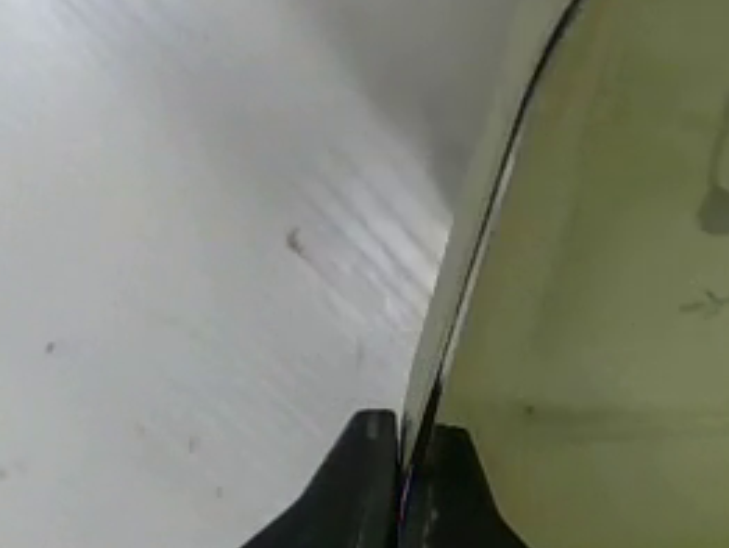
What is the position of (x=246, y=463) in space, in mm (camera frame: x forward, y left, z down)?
(212, 22, 37)

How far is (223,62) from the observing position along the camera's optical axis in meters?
0.17

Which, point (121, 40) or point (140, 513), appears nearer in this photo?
point (121, 40)

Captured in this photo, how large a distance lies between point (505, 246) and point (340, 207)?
0.03m

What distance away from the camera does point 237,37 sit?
162 millimetres

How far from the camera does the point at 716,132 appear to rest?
0.16 metres

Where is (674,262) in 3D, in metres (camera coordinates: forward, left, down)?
(0.173, -0.050, -0.002)

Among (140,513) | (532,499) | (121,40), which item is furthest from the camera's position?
(140,513)

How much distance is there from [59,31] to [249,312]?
0.06m

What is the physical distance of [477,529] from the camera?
9.9cm

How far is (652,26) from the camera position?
152 millimetres

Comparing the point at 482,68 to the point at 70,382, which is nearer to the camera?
the point at 482,68

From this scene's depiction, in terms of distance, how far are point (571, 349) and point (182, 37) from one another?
7.9 centimetres

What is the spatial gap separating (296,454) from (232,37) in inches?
3.34

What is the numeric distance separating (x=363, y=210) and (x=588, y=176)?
0.04 meters

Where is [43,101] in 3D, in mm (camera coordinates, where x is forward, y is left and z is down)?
(169, 48, -26)

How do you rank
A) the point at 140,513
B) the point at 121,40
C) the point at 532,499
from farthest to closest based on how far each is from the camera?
1. the point at 140,513
2. the point at 532,499
3. the point at 121,40

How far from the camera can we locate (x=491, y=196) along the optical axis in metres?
0.17

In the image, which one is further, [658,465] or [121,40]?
[658,465]

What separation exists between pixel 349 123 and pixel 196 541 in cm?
10.1

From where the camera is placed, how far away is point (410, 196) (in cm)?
17.7

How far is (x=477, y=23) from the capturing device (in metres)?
0.16

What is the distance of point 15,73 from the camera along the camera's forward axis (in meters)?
0.17
